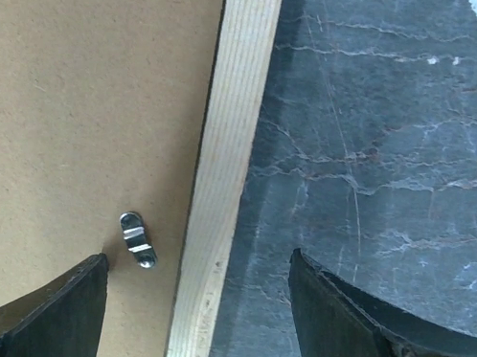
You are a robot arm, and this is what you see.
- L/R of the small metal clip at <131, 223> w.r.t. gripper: left
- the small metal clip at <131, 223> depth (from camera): 6.2 inches
